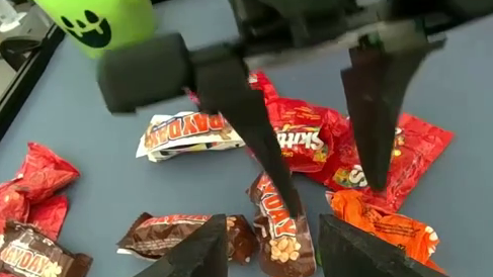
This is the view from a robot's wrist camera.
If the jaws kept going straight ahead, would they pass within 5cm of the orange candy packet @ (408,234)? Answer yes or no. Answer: no
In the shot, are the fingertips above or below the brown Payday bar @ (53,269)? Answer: above
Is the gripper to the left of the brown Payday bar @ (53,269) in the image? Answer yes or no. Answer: no
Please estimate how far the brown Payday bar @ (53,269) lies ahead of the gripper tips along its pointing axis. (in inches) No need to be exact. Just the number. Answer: 4
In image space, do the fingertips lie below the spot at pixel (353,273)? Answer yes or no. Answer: no
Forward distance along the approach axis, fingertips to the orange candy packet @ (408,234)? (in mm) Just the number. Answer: 65
